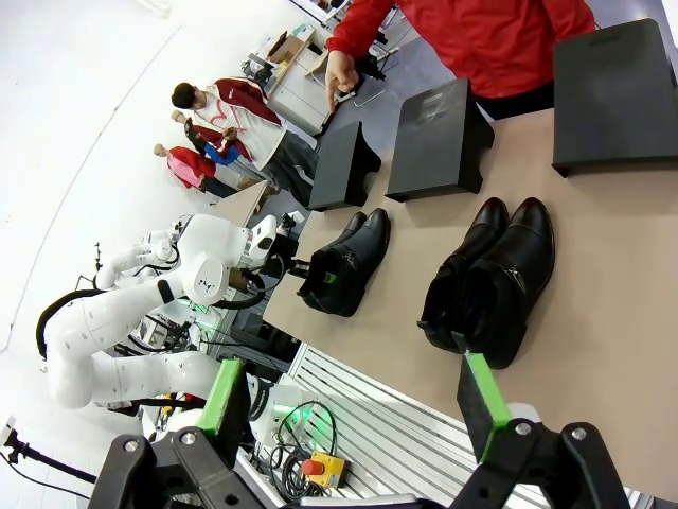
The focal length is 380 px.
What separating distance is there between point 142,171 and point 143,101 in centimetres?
94.6

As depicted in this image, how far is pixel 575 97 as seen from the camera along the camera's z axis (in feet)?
1.56

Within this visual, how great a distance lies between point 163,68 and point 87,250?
2566 millimetres

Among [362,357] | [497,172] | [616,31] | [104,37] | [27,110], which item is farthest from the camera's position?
[104,37]

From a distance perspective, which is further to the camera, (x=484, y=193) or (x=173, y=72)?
(x=173, y=72)

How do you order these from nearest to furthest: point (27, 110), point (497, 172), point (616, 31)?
point (616, 31)
point (497, 172)
point (27, 110)

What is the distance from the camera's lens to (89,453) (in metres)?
2.76

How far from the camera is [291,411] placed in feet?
3.30

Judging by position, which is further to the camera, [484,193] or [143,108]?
[143,108]

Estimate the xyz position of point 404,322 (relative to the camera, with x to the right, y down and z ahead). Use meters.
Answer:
(0.120, 0.112, 0.702)

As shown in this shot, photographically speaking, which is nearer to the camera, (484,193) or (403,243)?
(484,193)

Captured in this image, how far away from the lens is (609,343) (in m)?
0.38

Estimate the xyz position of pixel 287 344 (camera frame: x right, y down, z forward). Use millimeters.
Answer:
(-350, 549, 2528)

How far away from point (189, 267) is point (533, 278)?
61.1cm

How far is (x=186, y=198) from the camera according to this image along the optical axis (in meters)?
4.63

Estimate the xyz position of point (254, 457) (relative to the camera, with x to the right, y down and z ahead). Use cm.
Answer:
(-26.2, 60.1, 106.1)

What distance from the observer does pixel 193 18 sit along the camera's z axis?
438.6cm

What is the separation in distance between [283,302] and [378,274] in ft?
1.34

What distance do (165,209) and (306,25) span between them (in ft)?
10.03

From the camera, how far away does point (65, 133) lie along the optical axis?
3.72m

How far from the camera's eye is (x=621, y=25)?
1.306ft

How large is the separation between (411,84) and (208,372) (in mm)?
3308

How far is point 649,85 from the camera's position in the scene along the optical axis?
1.186 ft
